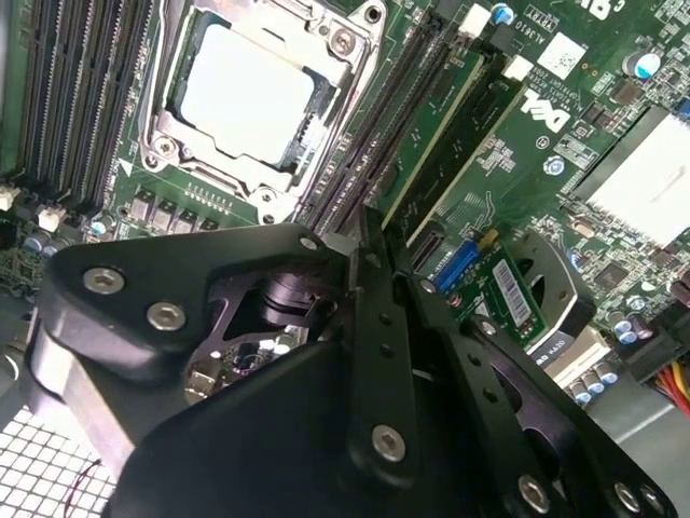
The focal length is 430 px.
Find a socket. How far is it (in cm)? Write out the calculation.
Location: (253, 91)
Edges: (151, 68), (348, 119)
Size in pixels = √((348 − 151)² + (119 − 68)²) = 203 px
True size ≈ 7.8 cm
Depth = focal length × true size / size in pixels = 430 × 7.8 / 203 = 16.5 cm
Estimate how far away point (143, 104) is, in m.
0.17
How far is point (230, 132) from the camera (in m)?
0.17
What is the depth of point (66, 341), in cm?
6.7
